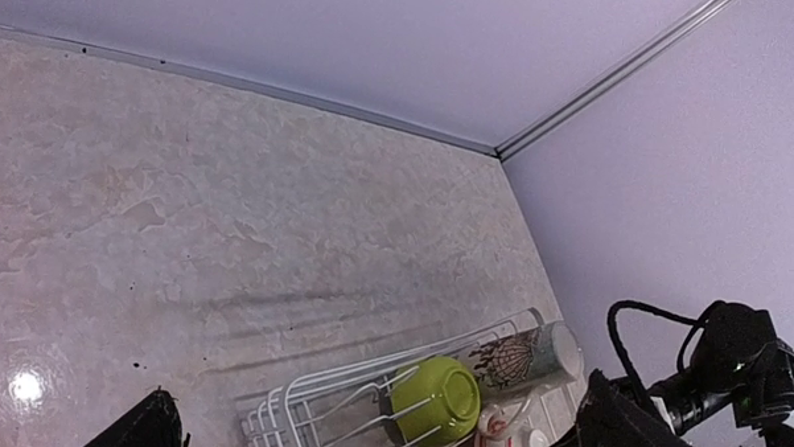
gripper pushed 10 cm where it points... still short of the rack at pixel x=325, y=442? Answer yes or no. Answer: Yes.
gripper pushed 10 cm where it points... still short of the lime-green bowl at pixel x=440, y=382? Answer yes or no. Answer: Yes.
Does the lime-green bowl lie left or right of the jaws? Answer in a sentence. Answer: With respect to the fingers, the lime-green bowl is located on the right.
left or right to line up w/ the rack? Answer in a sentence. Answer: The rack is positioned to the gripper's left.
